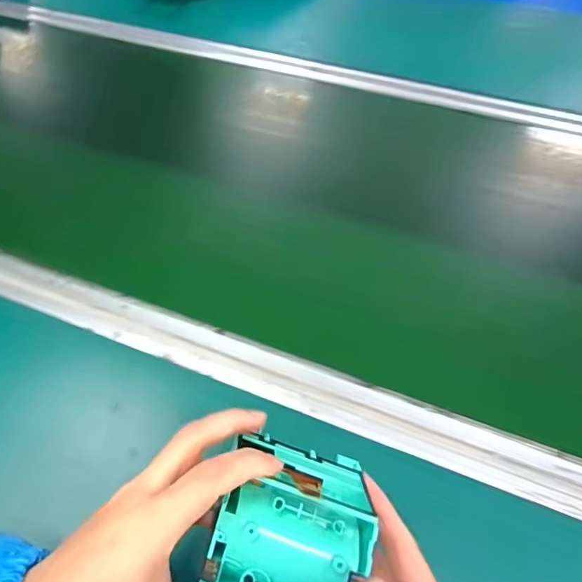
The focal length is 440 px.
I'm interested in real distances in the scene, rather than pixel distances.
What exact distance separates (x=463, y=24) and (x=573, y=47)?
226mm

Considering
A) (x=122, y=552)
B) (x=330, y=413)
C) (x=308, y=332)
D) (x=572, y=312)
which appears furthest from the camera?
(x=572, y=312)

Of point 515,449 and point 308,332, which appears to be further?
point 308,332

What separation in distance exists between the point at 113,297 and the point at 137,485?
216 mm

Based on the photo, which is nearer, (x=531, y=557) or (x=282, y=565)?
(x=282, y=565)

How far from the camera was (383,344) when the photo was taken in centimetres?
87.2

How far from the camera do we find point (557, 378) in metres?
0.726

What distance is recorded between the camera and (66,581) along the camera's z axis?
0.666 ft

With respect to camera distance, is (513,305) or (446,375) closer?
(446,375)

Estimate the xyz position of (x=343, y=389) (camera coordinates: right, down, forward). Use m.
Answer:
(0.037, 0.076, 0.393)

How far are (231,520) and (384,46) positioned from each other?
43.73 inches

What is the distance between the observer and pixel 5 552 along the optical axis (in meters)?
0.224

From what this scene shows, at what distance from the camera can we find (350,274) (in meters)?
0.895

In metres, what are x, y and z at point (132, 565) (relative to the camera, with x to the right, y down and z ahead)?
(-0.072, 0.117, 0.203)

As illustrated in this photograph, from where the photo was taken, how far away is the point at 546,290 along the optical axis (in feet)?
5.049

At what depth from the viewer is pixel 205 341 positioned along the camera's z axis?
15.34 inches

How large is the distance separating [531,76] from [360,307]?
2.217ft

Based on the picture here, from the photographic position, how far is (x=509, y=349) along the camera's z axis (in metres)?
0.781

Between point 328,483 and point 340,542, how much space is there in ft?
0.086

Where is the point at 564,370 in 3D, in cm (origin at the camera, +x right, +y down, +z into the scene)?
(37.2, 9.9, 72.5)

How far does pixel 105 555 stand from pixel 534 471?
1.003 feet

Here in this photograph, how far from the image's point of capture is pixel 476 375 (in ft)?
2.617

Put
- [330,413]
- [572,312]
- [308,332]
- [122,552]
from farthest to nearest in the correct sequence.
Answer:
[572,312] → [308,332] → [330,413] → [122,552]
